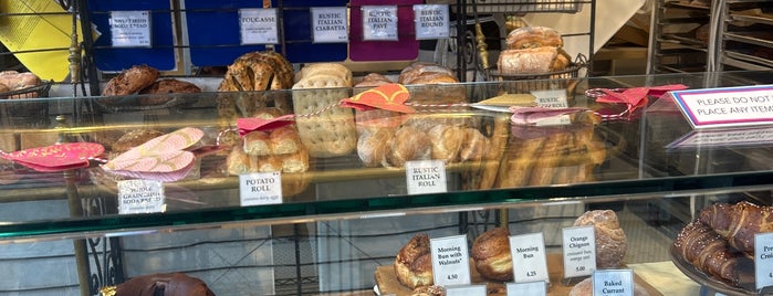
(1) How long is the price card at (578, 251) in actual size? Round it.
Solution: 8 cm
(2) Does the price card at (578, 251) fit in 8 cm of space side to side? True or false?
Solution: true
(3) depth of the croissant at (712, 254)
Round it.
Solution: 172 cm
